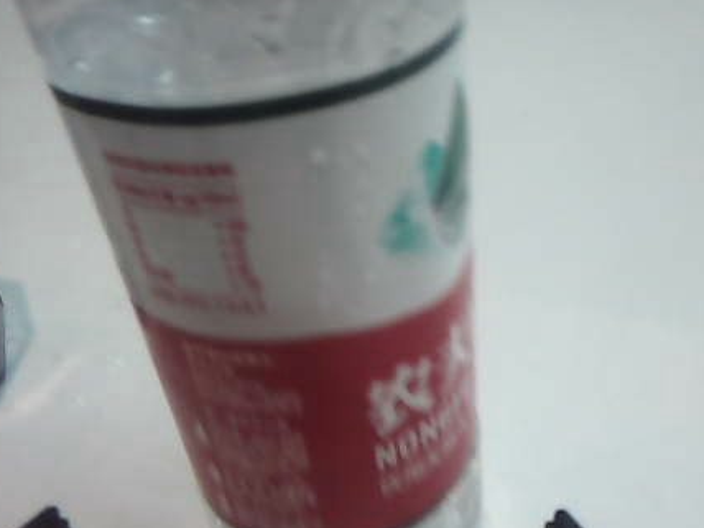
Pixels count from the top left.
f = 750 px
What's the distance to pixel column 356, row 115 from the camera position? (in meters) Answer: 0.094 m
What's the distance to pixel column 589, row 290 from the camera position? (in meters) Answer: 0.248 m
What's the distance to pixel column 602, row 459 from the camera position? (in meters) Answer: 0.195 m
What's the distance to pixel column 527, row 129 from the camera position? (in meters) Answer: 0.342 m
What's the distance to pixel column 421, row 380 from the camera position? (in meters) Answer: 0.125 m
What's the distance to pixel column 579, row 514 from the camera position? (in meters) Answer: 0.183 m
